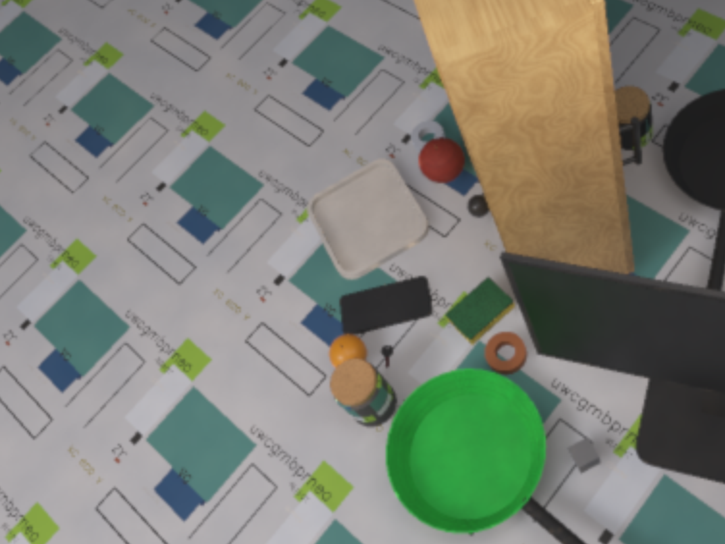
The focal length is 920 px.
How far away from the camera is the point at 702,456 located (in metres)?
1.295

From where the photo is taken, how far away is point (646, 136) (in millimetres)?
1513

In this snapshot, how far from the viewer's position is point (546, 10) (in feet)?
2.983

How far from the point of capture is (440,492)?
54.97 inches

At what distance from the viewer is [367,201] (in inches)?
65.28

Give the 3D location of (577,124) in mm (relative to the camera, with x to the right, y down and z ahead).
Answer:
(251, -172, 1055)

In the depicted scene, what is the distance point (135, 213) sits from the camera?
180.8 centimetres

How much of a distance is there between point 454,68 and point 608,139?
0.885ft

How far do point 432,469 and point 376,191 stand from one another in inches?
20.08

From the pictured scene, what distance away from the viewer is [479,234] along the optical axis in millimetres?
1565

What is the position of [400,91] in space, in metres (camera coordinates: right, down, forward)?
(0.071, -0.345, 1.748)

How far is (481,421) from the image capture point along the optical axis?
1423 mm

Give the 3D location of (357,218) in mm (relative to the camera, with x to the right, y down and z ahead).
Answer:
(-8, -95, 1648)

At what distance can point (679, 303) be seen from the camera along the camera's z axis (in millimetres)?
979
